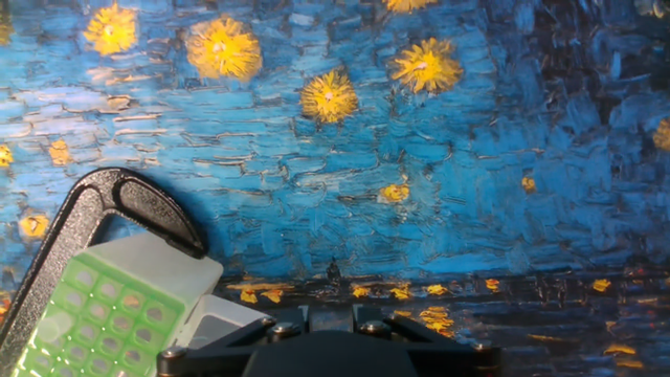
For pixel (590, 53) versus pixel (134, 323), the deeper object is pixel (590, 53).
